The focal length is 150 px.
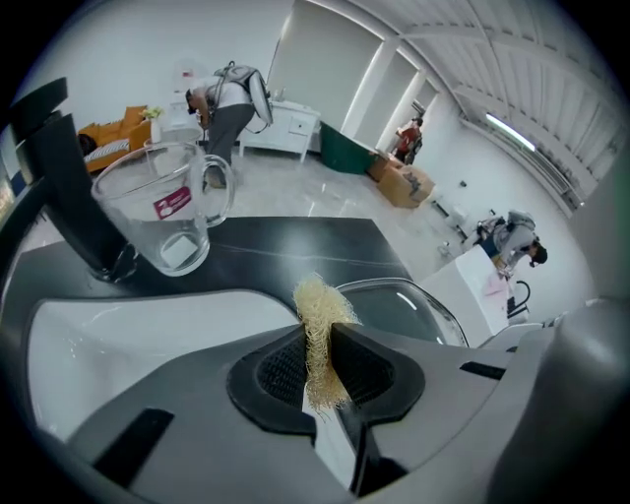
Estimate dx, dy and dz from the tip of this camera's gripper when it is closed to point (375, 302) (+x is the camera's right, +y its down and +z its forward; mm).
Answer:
(59, 8, 60)

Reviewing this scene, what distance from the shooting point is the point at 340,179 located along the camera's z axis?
225.2 cm

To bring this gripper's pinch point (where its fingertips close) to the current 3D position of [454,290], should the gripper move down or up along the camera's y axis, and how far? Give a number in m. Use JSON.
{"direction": "down", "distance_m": 0.198}

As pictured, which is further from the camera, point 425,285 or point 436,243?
point 436,243

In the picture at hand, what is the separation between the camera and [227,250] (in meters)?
0.149

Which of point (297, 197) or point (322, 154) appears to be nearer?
point (297, 197)

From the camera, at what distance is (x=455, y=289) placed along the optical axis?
750 mm

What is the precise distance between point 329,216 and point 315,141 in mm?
1697

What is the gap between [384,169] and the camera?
2.569 m

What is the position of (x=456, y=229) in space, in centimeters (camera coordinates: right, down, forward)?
(353.4, -57.4, 308.3)

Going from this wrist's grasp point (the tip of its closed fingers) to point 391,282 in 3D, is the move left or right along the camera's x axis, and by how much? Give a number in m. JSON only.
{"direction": "right", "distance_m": 0.091}

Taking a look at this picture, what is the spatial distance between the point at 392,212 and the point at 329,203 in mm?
1130

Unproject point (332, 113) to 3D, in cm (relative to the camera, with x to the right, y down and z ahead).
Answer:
(21.9, -251.8, 214.6)

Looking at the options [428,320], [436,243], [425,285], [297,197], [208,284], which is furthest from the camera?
[436,243]

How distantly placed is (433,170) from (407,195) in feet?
9.302

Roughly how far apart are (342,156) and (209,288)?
8.827 feet

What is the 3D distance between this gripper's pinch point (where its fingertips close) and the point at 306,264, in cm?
7.9

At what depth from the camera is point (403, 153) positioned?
115.97 inches

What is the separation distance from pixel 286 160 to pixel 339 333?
257.2 cm

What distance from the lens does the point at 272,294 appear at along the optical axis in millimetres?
141

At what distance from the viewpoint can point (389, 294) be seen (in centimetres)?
18.2

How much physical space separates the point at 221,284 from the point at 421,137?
4.394 metres

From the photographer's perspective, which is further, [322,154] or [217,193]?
[322,154]

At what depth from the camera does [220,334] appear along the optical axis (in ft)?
0.366

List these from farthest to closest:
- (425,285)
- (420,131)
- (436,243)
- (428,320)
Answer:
(420,131) → (436,243) → (425,285) → (428,320)

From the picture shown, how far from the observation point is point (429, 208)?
10.507 ft

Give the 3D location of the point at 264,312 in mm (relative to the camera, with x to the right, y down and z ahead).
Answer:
(-54, 59, 134)
